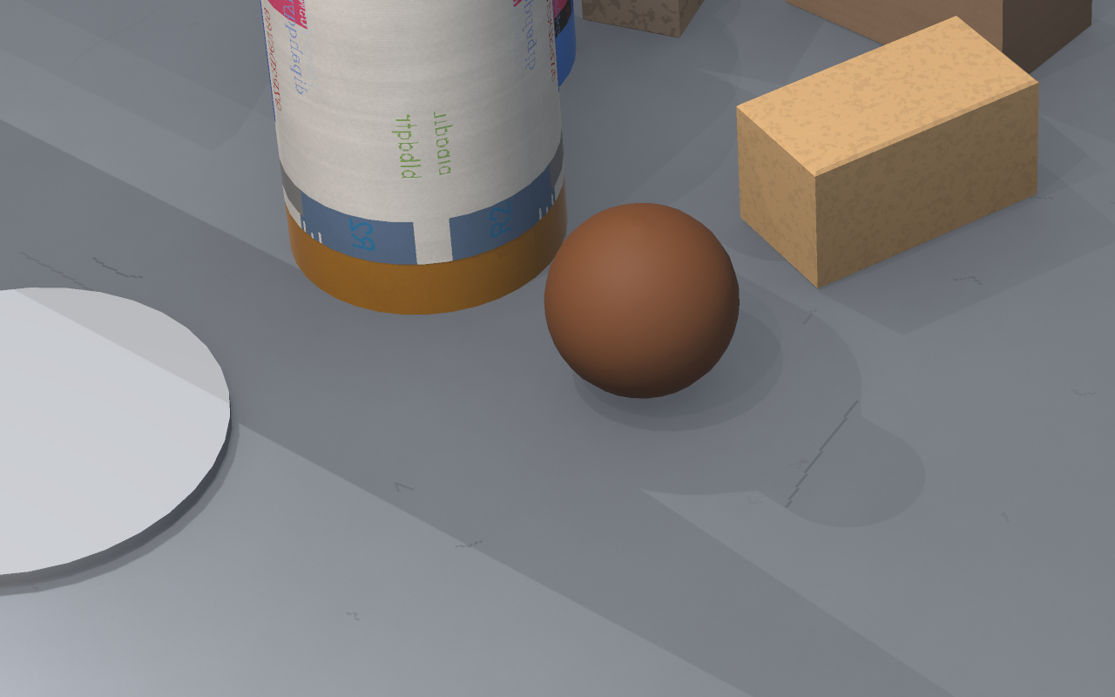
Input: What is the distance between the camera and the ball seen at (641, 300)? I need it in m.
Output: 0.943 m
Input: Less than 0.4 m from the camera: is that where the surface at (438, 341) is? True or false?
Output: false
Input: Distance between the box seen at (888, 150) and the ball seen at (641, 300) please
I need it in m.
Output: 0.080 m
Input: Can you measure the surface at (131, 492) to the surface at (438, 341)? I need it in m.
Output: 0.085 m
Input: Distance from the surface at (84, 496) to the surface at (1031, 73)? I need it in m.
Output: 0.267 m
